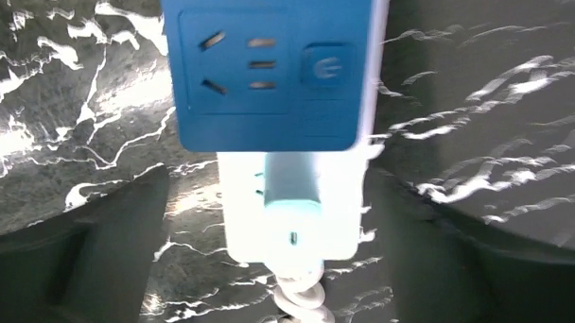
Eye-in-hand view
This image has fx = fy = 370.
In gripper-forward terms, how far away is the plug at 267,32 from the tips? Give it in mm. Number only. -> 5
